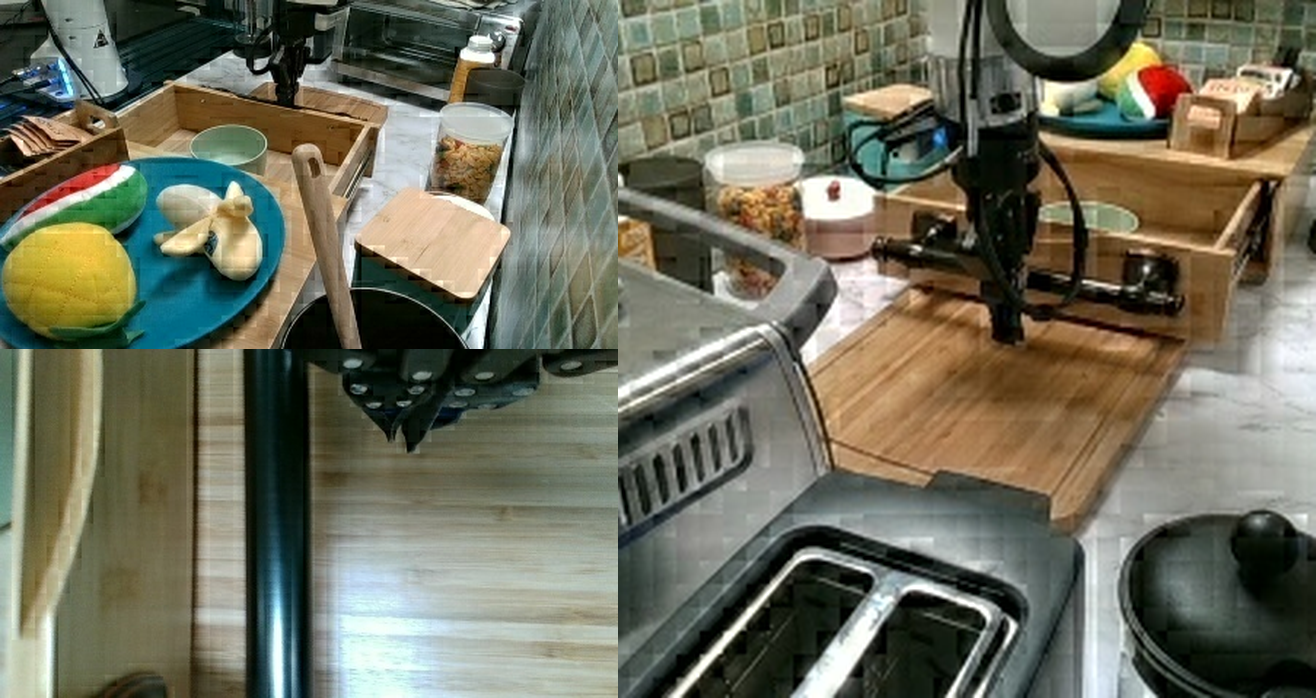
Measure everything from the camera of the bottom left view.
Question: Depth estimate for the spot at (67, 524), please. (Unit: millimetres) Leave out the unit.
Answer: 122

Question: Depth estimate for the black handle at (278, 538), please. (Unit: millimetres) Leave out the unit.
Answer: 135

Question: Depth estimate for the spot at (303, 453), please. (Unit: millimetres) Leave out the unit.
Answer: 143

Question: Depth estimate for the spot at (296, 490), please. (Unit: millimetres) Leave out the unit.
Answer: 139

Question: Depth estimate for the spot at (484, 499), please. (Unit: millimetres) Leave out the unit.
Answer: 195

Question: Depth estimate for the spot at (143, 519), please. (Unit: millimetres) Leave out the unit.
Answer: 160

